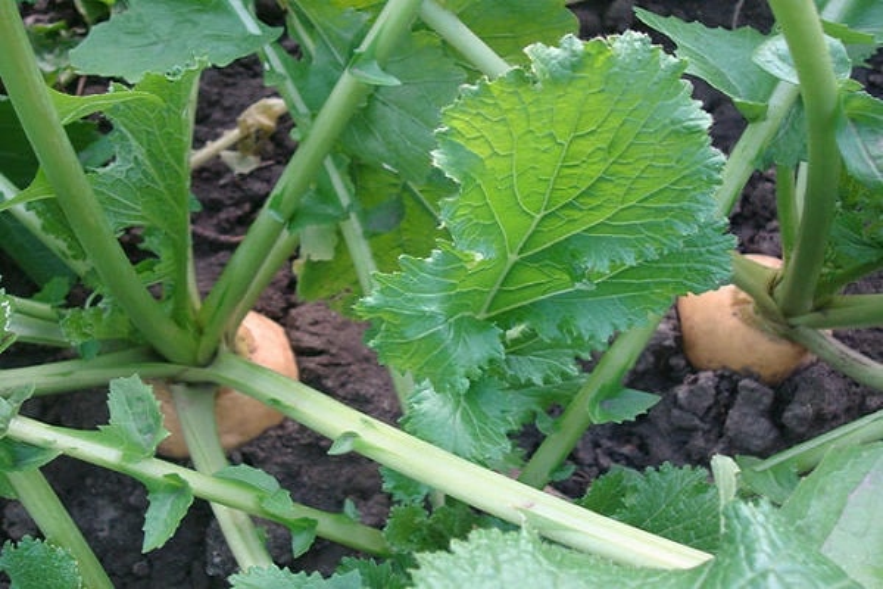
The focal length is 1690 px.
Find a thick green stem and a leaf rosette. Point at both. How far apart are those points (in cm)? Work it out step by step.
Thick green stem: at (451, 471), depth: about 74.7 cm
Leaf rosette: at (557, 221), depth: about 76.4 cm
Difference across the image: about 12.1 cm
Depth difference = 76.4 - 74.7 = 1.7 cm
Total distance = sqrt(difference across the image^2 + depth difference^2) = sqrt(12.1^2 + 1.7^2) = 12.2 cm
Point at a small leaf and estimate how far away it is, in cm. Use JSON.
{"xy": [720, 59], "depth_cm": 91.0}
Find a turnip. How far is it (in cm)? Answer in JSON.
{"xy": [231, 401], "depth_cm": 100.7}
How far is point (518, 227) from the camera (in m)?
0.766
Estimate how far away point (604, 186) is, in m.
0.747
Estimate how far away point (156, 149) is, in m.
0.867
